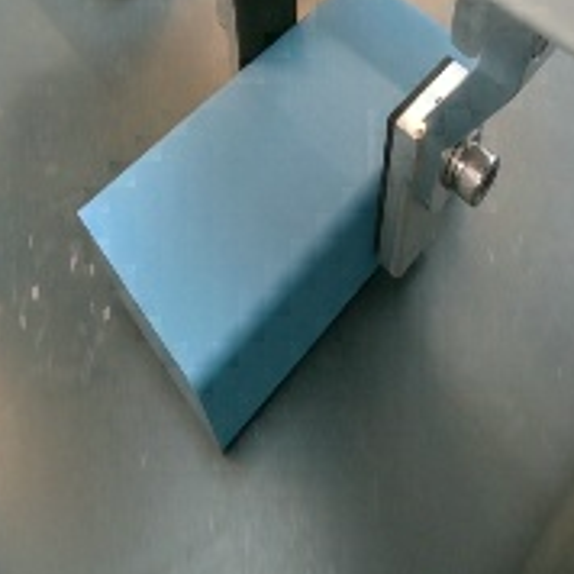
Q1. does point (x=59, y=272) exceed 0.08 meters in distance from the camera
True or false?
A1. true

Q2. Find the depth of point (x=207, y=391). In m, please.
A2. Point (x=207, y=391) is at a depth of 0.109 meters.

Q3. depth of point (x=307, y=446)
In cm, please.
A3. The range from the camera to point (x=307, y=446) is 12.7 centimeters.

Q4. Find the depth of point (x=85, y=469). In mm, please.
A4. Point (x=85, y=469) lies at roughly 129 millimeters from the camera.

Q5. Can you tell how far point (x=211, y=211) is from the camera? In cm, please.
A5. Seen from the camera, point (x=211, y=211) lies at a depth of 12.4 centimeters.

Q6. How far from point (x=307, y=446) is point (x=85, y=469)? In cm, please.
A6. The real-world distance between point (x=85, y=469) and point (x=307, y=446) is approximately 5.6 centimeters.

